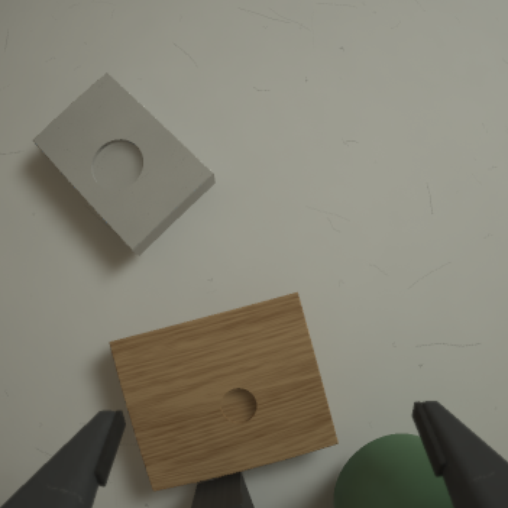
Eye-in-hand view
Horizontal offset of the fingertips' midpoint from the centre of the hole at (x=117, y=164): 12.7 cm
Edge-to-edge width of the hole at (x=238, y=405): 1.7 cm
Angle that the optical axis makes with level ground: 81°
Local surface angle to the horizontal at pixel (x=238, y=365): 0°
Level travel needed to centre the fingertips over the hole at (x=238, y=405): 1.3 cm
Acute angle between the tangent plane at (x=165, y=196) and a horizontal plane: 0°
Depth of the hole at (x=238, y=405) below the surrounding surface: 0.4 cm
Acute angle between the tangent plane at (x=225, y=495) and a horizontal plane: 90°
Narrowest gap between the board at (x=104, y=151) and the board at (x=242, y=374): 3.9 cm
